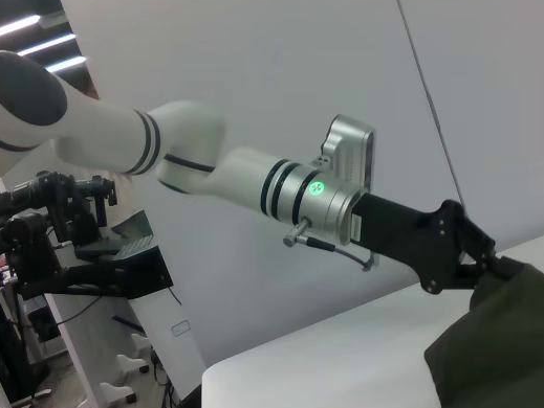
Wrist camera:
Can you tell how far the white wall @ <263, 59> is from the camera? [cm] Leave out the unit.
81.3
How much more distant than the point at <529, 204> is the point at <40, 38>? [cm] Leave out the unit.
404.7
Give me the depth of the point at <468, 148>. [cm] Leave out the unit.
85.1
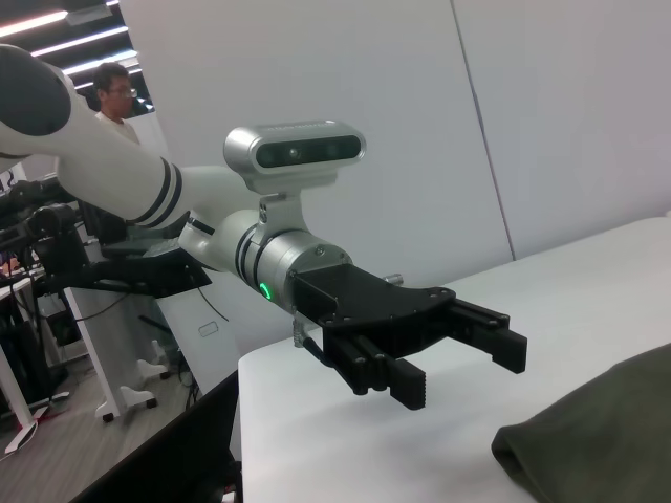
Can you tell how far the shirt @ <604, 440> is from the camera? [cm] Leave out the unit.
37.9
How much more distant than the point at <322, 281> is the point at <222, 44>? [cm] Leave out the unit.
28.5
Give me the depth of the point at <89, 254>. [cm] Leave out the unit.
176.1
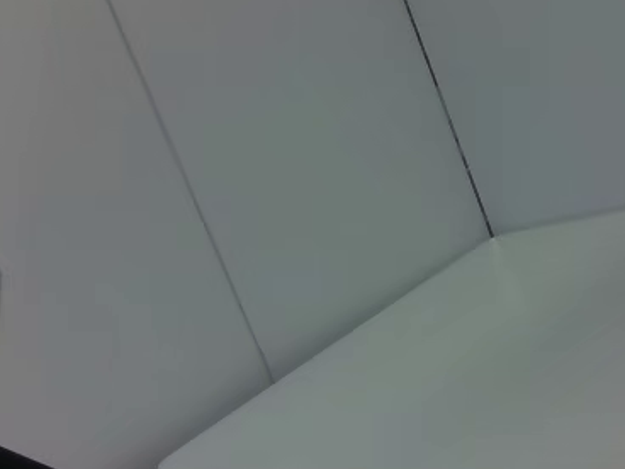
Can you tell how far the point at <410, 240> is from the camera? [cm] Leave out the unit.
129.5
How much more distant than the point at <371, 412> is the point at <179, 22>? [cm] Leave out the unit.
24.6
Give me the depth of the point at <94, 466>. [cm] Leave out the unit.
98.6
